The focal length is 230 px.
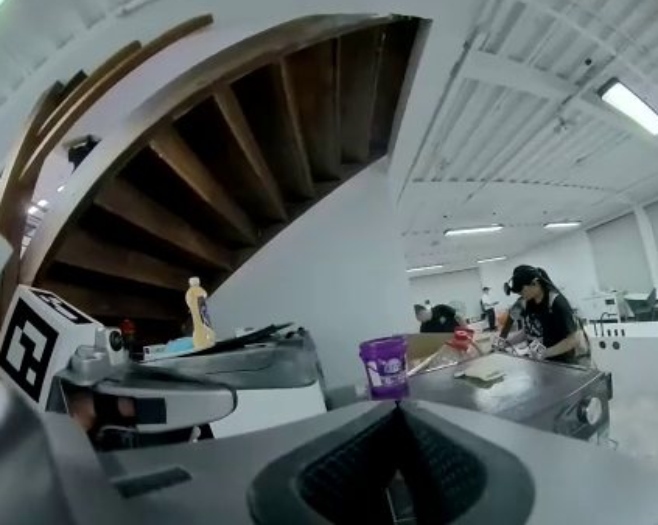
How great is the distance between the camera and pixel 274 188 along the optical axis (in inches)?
63.36

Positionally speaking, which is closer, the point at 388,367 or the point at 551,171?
the point at 388,367

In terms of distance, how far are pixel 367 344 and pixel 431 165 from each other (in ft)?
7.670

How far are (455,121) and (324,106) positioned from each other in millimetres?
1268

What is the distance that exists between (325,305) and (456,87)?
5.651ft

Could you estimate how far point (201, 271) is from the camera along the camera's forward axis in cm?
185.8

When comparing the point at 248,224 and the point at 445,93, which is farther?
the point at 248,224

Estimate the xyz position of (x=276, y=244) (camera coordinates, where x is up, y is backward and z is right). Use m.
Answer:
(0.140, -1.905, -0.414)

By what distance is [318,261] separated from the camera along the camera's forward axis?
6.125 feet

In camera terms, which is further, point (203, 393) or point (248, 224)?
point (248, 224)

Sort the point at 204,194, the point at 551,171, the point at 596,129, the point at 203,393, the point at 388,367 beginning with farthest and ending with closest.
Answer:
the point at 551,171 → the point at 596,129 → the point at 204,194 → the point at 388,367 → the point at 203,393

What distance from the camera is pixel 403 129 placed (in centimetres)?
154.1

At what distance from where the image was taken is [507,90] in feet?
4.269

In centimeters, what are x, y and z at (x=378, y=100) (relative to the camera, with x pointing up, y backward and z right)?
(115.3, -149.6, 28.7)

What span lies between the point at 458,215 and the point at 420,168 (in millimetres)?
1692

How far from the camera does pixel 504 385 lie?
0.463m

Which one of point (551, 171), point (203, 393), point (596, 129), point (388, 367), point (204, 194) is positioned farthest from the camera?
point (551, 171)

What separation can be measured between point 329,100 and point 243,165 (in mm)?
554

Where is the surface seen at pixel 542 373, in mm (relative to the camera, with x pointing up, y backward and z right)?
(-311, -437, 579)

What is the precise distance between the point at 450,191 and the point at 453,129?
48.87 inches

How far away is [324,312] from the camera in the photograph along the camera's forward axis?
1.778 metres

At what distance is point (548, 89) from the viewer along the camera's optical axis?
1.001 meters

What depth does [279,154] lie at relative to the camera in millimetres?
1395
